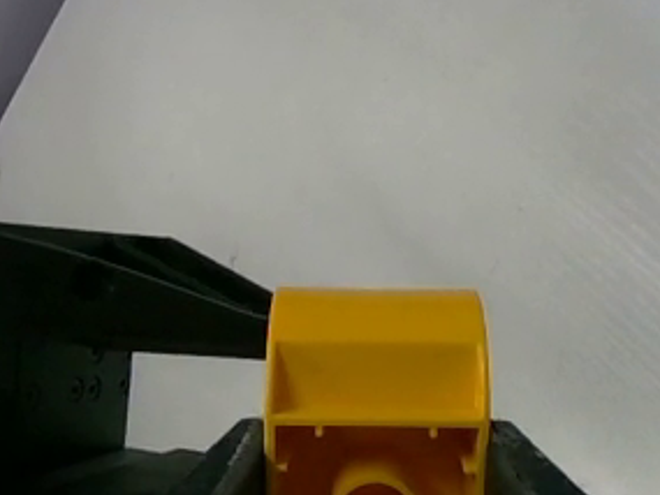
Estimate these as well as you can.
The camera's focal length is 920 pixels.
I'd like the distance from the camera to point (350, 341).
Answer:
Around 13.4 cm.
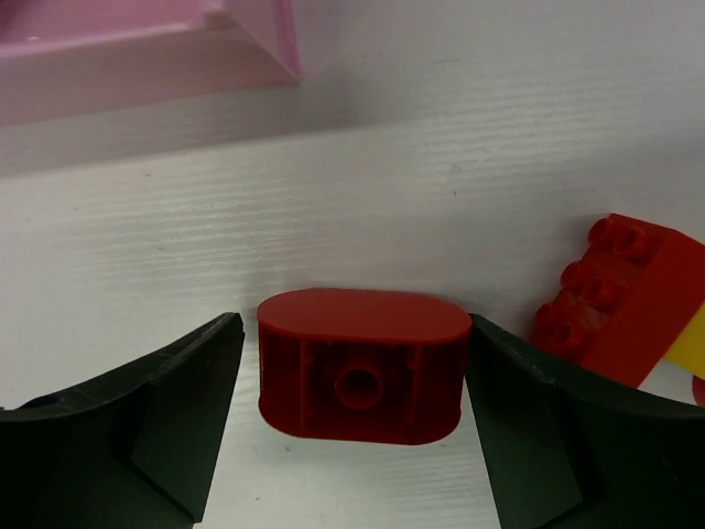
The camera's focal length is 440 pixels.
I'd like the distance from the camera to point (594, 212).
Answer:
Around 14.4 cm.
